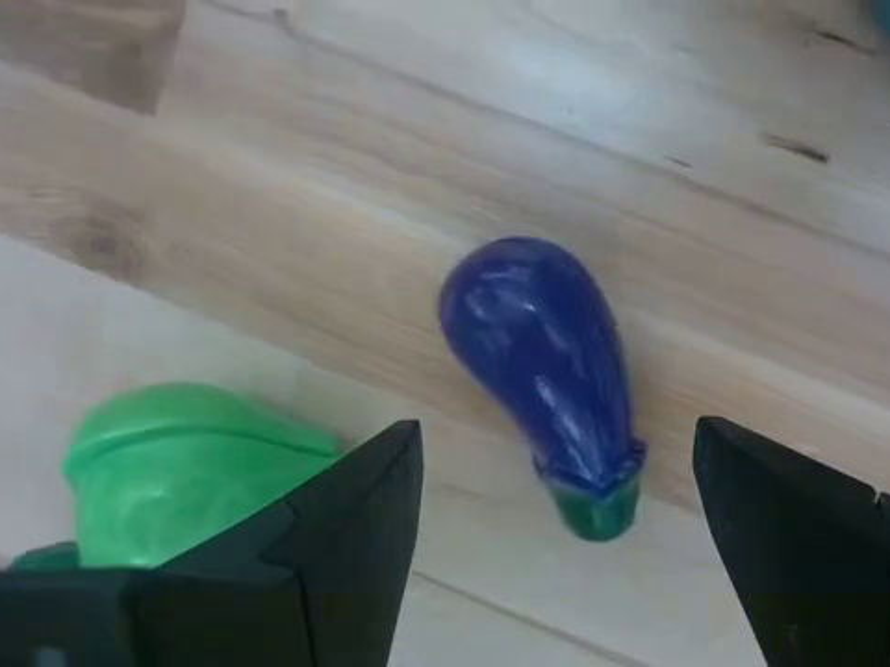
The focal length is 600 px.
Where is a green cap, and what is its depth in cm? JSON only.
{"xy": [597, 517], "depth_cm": 13.5}
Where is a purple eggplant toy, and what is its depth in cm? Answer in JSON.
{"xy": [523, 306], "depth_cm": 12.5}
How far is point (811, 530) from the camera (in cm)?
7.1
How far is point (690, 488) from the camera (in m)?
0.16
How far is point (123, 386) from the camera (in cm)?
16.3
